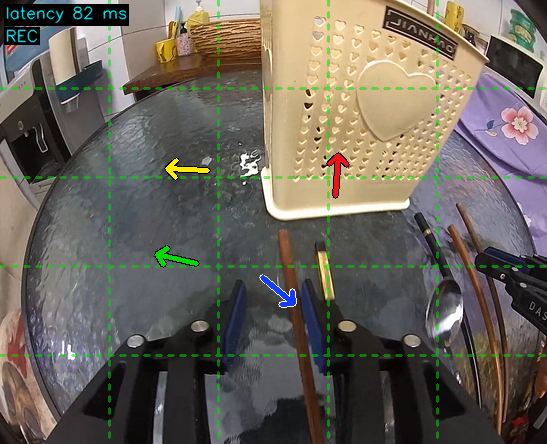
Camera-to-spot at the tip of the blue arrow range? 12.6 cm.
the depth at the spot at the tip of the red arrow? 12.5 cm.
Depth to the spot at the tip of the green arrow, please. 14.3 cm.
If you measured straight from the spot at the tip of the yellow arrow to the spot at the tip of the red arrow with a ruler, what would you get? 16.6 cm.
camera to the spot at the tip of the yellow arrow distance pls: 20.2 cm.
